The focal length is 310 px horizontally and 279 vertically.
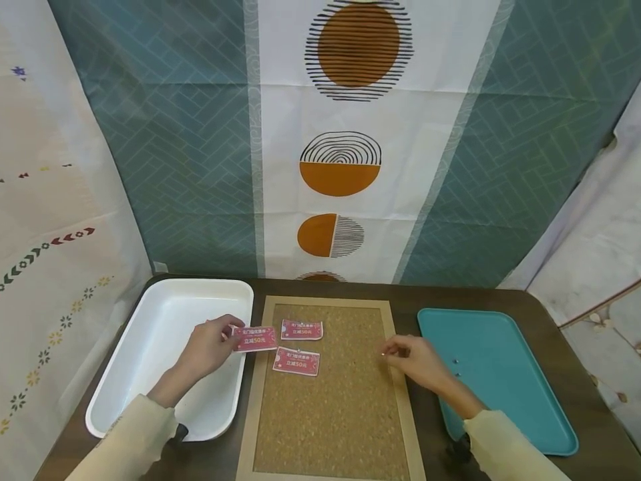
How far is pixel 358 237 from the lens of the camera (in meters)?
0.724

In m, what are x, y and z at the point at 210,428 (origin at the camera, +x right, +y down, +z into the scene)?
(-0.176, 0.335, 0.493)

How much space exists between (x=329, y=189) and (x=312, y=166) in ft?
0.211

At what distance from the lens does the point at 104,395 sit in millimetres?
528

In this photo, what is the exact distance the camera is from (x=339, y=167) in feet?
1.980

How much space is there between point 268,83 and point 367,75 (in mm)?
155

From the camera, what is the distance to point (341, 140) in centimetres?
57.2

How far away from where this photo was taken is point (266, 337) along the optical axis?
0.607 meters

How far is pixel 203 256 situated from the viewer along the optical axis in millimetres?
758

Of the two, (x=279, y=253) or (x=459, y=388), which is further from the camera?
(x=279, y=253)

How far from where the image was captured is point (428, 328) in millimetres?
717

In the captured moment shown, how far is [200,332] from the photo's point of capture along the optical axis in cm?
51.0

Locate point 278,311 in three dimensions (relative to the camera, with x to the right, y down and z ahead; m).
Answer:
(-0.100, 0.187, 0.735)

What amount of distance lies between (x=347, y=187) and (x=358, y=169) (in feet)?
0.151

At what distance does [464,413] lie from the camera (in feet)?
1.621

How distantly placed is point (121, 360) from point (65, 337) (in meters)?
0.113

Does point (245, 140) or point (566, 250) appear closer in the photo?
point (245, 140)

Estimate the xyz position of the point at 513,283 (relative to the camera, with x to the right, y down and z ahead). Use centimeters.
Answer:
(48.2, 12.1, 82.9)

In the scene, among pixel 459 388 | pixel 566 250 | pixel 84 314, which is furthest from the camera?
pixel 566 250

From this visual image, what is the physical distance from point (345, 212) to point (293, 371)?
0.375 m

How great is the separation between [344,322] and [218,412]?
32.5 cm

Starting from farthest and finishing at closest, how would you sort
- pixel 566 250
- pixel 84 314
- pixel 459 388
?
1. pixel 566 250
2. pixel 84 314
3. pixel 459 388
